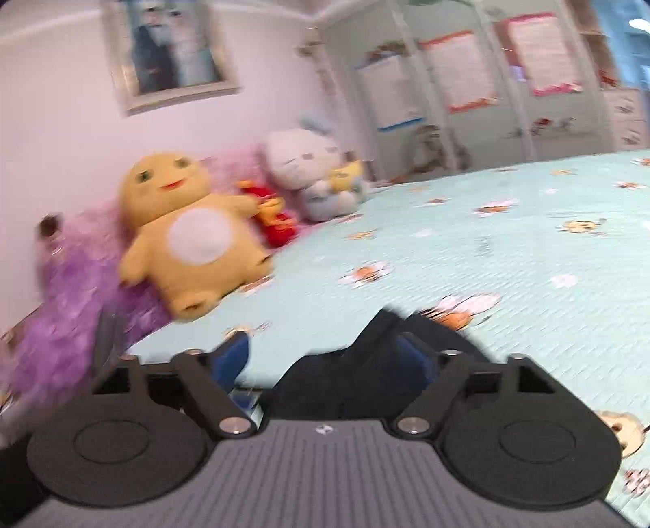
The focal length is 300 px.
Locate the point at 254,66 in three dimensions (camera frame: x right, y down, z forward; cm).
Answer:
(-47.2, -127.3, 160.2)

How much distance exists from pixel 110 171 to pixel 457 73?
2.331 meters

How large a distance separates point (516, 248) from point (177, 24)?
1927mm

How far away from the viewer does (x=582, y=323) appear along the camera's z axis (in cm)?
33.5

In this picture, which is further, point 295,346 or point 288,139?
point 288,139

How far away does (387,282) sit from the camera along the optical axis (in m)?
0.708

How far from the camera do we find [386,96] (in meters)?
2.243

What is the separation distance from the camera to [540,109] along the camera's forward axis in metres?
1.555

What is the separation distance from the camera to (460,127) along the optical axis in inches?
80.14

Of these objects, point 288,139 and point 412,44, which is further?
point 412,44

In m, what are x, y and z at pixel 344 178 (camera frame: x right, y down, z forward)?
(0.081, -0.412, 1.400)

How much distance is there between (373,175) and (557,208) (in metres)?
1.972

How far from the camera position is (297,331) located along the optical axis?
65.4 centimetres

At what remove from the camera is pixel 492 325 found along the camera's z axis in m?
0.435

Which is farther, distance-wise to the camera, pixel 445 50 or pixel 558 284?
pixel 445 50

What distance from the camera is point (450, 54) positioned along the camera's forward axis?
174.7 centimetres

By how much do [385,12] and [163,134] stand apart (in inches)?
79.20

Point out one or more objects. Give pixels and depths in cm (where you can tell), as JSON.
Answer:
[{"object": "red toy", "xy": [276, 219], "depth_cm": 130.9}, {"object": "white cat plush", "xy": [313, 175], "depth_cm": 138.4}, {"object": "yellow plush", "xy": [183, 236], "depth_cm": 87.2}, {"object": "black garment", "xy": [366, 378]}]
